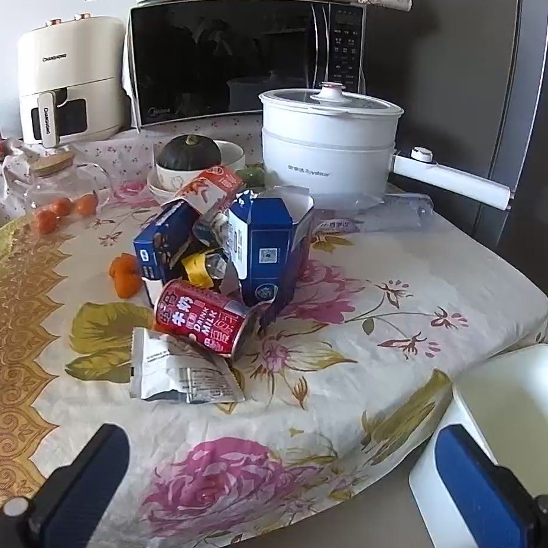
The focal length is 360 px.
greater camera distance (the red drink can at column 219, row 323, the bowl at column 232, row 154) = bowl
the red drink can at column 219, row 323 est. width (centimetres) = 4.7
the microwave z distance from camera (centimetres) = 50.4
